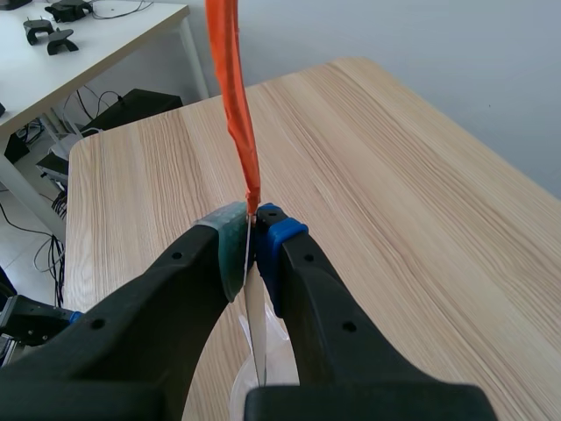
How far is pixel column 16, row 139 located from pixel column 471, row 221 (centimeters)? 209.6 centimeters
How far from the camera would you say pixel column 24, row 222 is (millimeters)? 1562 millimeters
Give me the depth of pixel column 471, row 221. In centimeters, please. 42.1 centimeters
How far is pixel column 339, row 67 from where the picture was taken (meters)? 0.688 meters
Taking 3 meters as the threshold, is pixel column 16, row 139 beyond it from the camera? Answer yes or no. no
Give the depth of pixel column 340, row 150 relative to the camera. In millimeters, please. 535 millimeters
